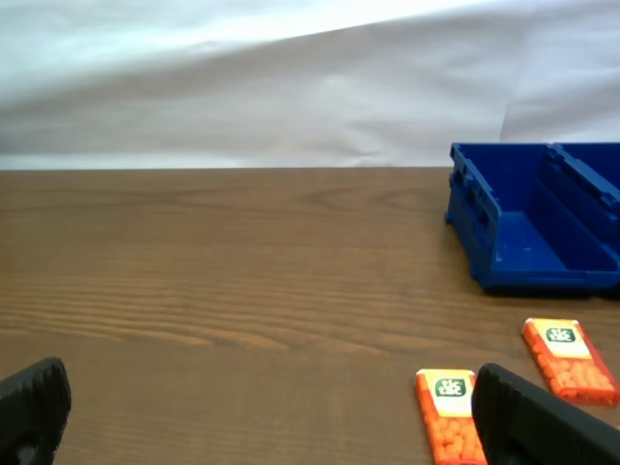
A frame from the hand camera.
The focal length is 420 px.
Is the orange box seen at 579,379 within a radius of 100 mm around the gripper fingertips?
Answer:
no
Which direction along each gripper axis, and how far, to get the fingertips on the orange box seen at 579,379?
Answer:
right: 200 mm, then down: 134 mm, then forward: 145 mm
